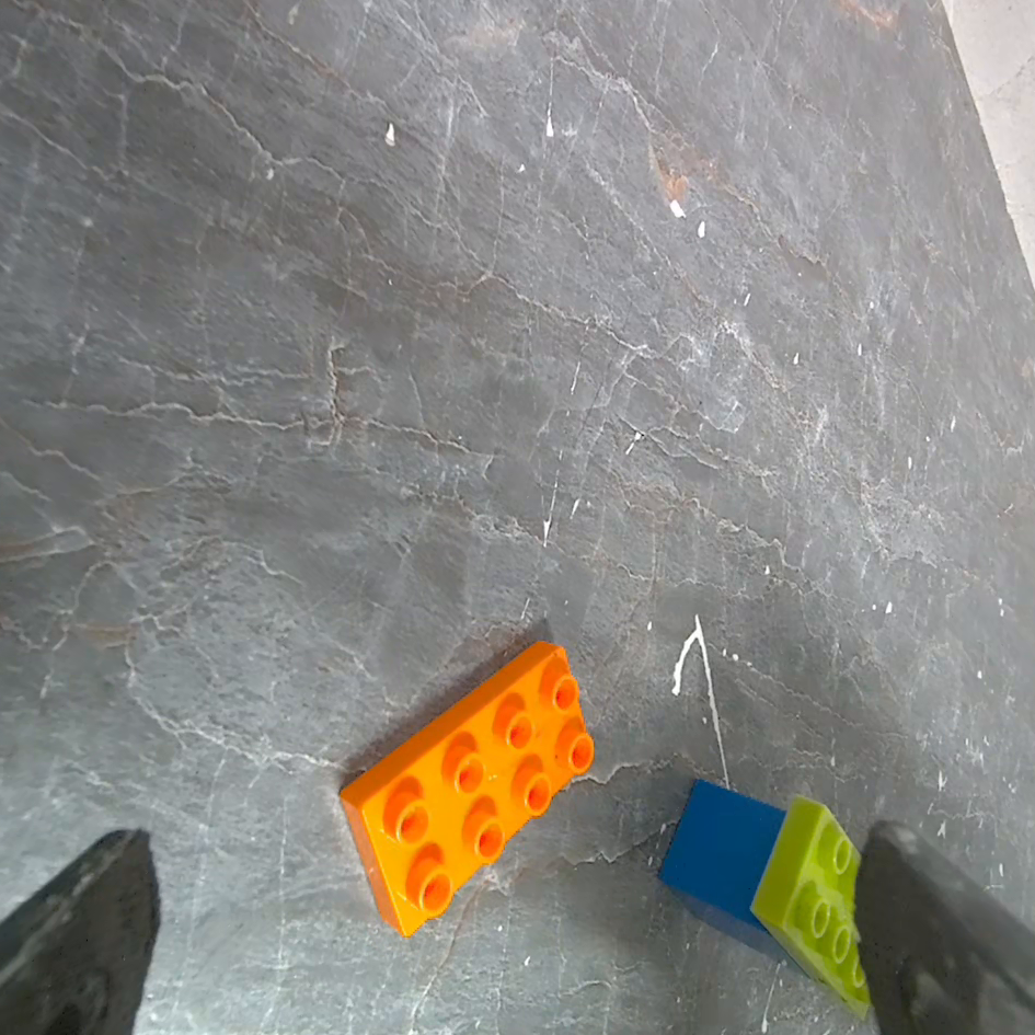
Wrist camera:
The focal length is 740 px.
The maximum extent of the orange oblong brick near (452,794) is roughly 6.4 cm.
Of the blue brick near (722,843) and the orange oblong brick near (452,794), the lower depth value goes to the orange oblong brick.
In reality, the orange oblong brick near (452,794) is 3.1 cm wide.
